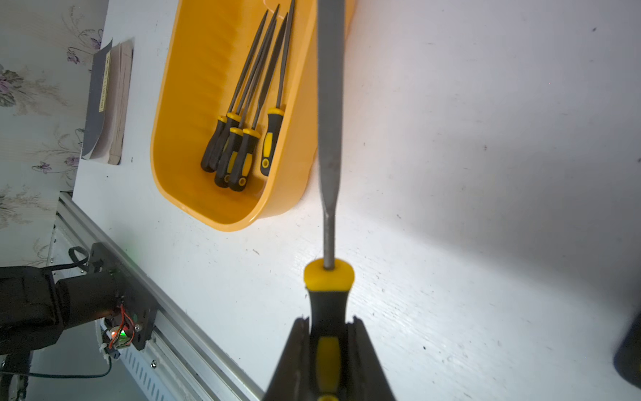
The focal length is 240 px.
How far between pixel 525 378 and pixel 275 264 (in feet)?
0.652

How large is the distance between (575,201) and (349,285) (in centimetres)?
15.6

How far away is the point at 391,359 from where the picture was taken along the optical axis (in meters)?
0.190

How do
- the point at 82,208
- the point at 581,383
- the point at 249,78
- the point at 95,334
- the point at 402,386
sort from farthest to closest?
the point at 82,208 → the point at 95,334 → the point at 249,78 → the point at 402,386 → the point at 581,383

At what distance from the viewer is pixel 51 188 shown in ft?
1.645

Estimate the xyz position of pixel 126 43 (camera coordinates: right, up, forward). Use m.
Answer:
(-0.314, 0.237, 0.387)

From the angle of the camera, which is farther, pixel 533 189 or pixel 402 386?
pixel 402 386

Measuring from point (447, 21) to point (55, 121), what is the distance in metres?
0.682

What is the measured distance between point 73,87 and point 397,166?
647 mm

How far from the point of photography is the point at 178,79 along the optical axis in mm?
242

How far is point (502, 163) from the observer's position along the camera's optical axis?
158mm

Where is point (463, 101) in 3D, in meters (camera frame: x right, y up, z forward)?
(0.100, 0.065, 0.169)

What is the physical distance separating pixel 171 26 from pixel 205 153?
0.708ft

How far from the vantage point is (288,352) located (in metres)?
0.077

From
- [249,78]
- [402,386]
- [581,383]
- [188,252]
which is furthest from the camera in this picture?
[188,252]

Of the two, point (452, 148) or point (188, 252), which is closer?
point (452, 148)

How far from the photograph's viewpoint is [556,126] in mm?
146

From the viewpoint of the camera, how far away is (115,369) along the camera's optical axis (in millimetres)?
380

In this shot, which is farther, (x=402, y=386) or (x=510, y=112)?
(x=402, y=386)

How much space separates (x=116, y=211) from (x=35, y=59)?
309mm

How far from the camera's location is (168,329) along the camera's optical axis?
323 mm

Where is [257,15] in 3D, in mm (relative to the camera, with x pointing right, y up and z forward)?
(-69, 188, 261)

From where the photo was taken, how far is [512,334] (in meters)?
0.155
